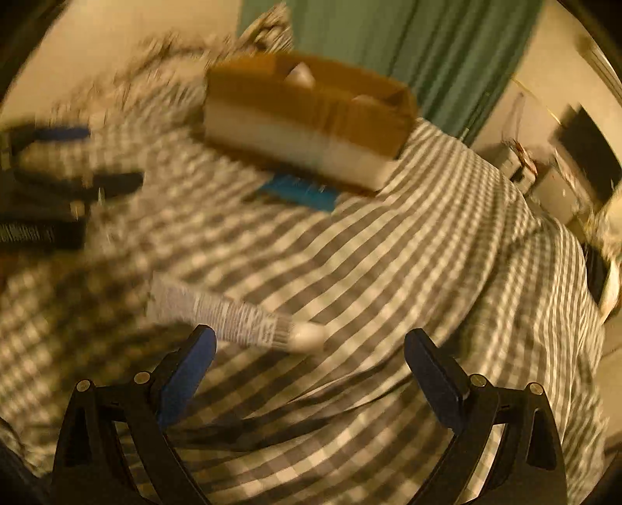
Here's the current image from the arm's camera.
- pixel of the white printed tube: column 233, row 315
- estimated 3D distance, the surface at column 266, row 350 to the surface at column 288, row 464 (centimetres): 7.4
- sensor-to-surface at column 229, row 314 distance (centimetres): 13.1
